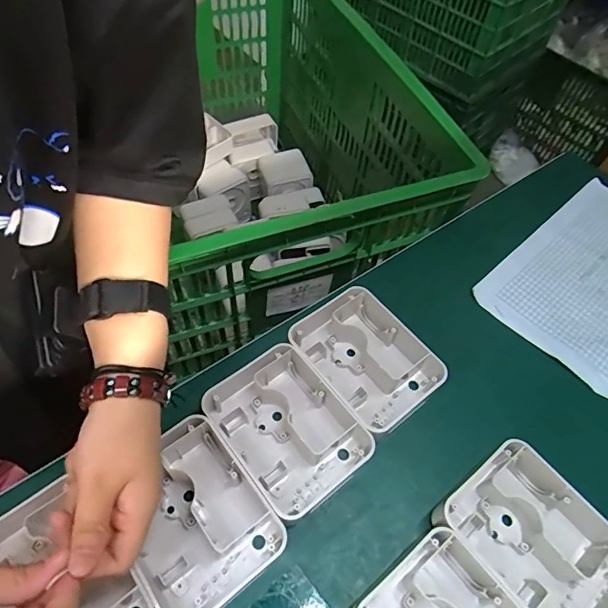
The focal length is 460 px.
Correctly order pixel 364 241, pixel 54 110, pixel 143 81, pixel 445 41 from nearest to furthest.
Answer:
pixel 54 110 < pixel 143 81 < pixel 364 241 < pixel 445 41

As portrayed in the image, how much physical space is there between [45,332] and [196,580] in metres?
0.213

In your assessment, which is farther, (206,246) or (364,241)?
(364,241)

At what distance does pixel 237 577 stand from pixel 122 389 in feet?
0.596

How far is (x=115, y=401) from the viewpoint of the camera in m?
0.275

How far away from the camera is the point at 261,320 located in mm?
599

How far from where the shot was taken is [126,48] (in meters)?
0.221

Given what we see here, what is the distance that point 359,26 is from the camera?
0.666 meters

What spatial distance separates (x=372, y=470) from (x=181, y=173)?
292mm

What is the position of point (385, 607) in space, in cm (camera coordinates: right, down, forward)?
(6.0, 22.4, 34.0)

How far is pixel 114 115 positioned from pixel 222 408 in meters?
0.260

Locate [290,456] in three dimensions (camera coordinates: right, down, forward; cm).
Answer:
(-1.2, 13.3, 40.2)

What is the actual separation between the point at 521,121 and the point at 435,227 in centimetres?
115.0

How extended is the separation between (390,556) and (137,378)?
0.247m

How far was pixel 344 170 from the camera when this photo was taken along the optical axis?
0.861 metres

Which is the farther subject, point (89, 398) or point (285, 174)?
point (285, 174)

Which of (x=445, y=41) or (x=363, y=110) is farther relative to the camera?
(x=445, y=41)

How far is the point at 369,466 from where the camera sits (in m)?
0.408

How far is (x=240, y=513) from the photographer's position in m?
0.384

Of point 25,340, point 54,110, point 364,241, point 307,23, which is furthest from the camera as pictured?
point 307,23

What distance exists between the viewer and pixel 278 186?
89.9 centimetres

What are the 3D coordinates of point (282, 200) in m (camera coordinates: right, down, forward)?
(-0.042, -0.201, 0.898)

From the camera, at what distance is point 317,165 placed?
37.89 inches
